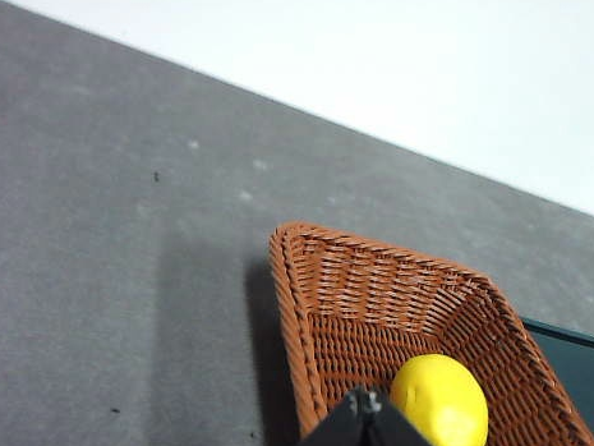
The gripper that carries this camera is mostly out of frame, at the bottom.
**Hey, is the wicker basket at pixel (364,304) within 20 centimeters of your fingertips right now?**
No.

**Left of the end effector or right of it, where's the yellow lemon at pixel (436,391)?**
Looks like right.

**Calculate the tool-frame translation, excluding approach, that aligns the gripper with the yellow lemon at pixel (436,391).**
The gripper should go 3.9 centimeters right and 9.7 centimeters down.

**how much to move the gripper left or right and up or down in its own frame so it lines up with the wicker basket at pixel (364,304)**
Go 0.1 centimeters left and 9.2 centimeters down.

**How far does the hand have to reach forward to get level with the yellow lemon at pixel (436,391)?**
18.0 centimeters from the fingertips.

